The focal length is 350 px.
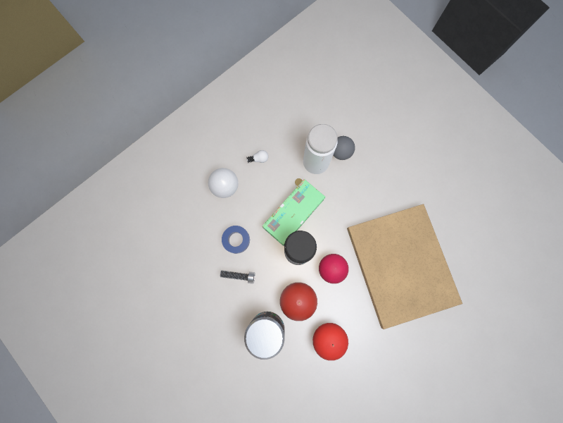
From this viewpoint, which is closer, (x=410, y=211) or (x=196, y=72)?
(x=410, y=211)

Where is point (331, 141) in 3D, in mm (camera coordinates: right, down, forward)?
(94, -132, 656)

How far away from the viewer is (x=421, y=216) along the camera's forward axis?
75.6cm

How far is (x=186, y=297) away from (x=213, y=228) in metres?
0.16

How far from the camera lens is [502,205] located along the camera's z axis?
2.561 feet

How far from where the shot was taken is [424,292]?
2.386ft

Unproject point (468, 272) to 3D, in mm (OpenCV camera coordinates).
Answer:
(406, 132, 755)

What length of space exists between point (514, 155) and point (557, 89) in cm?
124.6

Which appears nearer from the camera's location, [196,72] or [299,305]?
[299,305]

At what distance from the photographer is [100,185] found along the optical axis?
2.619 ft

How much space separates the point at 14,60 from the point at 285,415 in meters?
1.84

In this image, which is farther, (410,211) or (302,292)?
(410,211)

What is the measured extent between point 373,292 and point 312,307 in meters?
0.14

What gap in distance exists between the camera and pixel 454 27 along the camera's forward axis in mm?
1602

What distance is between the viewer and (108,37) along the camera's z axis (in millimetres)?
1735

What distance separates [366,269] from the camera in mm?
737

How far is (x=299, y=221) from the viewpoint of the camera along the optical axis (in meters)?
0.74
